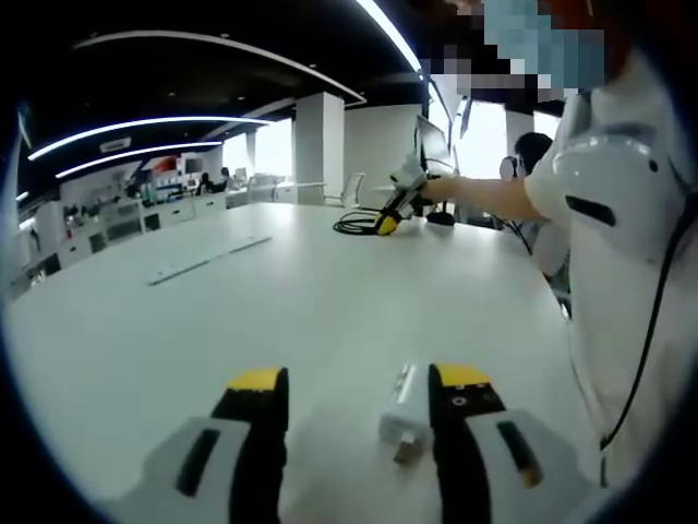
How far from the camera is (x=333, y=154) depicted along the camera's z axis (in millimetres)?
4113

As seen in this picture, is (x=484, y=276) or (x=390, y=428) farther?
(x=484, y=276)

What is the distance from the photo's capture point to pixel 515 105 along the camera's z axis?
9.045ft

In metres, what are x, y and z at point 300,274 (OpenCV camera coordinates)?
(-0.078, 0.019, 0.332)

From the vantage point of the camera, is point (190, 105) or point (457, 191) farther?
point (190, 105)

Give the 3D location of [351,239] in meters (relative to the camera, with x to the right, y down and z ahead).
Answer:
(-0.003, -0.047, 0.499)

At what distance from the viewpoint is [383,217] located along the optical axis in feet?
1.755

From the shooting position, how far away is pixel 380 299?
27.0 centimetres

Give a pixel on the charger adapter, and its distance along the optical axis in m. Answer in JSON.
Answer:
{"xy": [400, 420], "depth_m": 0.092}

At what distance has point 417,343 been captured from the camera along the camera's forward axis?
0.196 m

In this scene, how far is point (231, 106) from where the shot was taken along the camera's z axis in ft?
11.487

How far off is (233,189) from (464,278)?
11.081ft

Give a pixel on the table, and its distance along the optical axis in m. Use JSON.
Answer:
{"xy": [218, 317], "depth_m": 0.222}

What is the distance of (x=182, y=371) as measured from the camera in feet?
0.462

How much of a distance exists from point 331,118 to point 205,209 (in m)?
3.082

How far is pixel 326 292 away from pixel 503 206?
1.338 ft

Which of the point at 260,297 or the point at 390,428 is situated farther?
the point at 260,297

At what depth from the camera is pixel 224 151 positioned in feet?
18.313

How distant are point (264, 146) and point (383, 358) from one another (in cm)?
616.9
